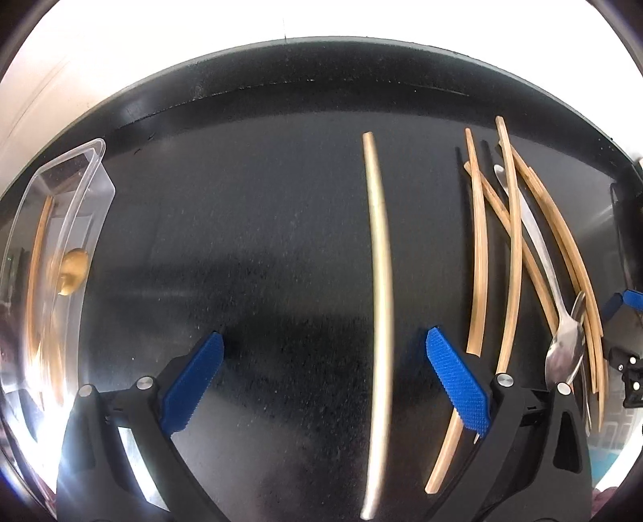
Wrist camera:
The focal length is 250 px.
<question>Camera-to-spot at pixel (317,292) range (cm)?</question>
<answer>approximately 11.9 cm</answer>
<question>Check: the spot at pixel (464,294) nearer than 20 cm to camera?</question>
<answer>yes</answer>
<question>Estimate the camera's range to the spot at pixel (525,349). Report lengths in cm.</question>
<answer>approximately 10.3 cm</answer>
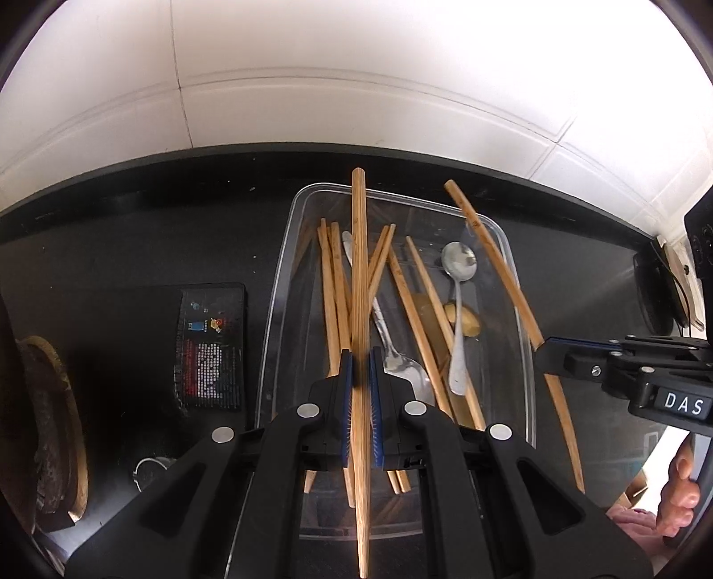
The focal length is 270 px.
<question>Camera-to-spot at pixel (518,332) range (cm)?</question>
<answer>approximately 20.7 cm</answer>
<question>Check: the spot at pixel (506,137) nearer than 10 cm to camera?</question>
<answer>no</answer>
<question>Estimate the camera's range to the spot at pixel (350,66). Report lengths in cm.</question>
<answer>approximately 17.4 cm</answer>
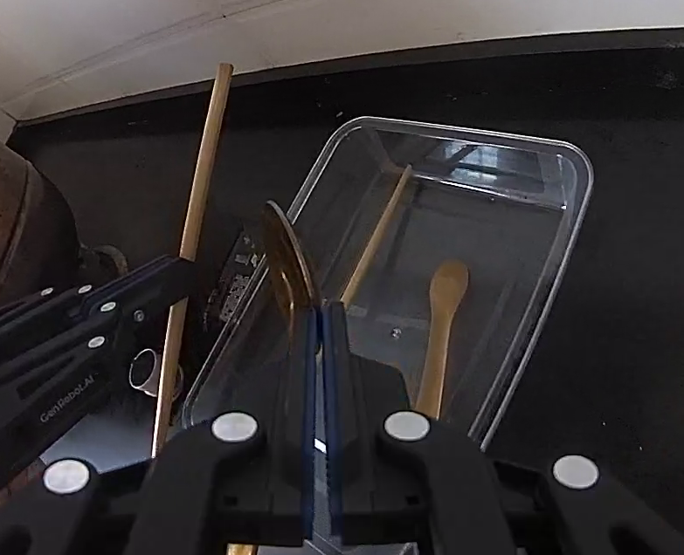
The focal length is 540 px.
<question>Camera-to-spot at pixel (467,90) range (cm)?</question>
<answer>approximately 32.6 cm</answer>
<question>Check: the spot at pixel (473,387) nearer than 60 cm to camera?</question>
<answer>yes</answer>
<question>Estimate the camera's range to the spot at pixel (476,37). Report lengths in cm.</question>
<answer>approximately 30.3 cm</answer>
